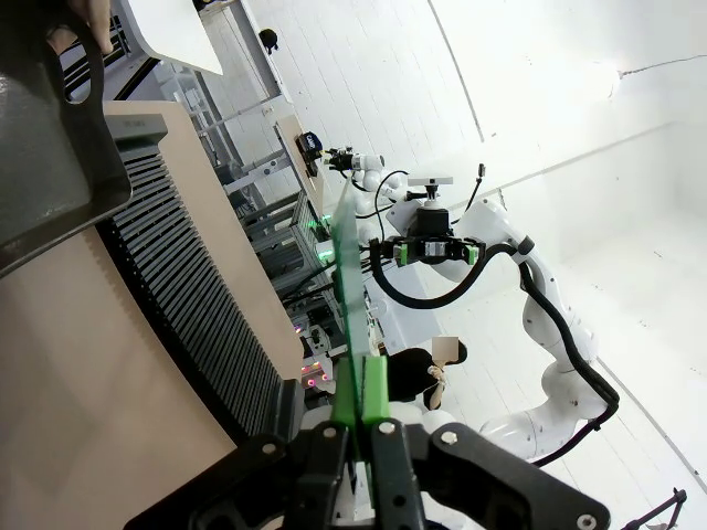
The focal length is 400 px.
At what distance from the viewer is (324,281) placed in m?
2.293

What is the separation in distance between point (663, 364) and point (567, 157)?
249.2 centimetres

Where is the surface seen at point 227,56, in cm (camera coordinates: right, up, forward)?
(-116.3, 196.3, 319.0)

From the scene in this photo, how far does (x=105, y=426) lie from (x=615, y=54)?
5268 mm

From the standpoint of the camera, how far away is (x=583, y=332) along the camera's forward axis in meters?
0.715

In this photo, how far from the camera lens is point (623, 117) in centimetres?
377.9

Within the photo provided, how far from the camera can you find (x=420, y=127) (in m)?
3.848

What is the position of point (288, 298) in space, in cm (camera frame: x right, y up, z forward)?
(-38.5, -16.6, 235.0)

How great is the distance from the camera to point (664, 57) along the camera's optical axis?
341.4cm

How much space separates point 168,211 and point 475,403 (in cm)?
365.2

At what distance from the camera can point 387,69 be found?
360.0cm

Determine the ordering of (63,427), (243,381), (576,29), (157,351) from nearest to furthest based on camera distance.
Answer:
(63,427), (157,351), (243,381), (576,29)

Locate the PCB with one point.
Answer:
[344,276]

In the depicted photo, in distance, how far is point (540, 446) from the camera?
728mm

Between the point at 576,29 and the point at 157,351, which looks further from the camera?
the point at 576,29

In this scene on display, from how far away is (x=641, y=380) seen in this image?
9.147 feet

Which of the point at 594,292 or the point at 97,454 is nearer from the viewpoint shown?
the point at 97,454

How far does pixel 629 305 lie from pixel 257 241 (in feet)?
12.145
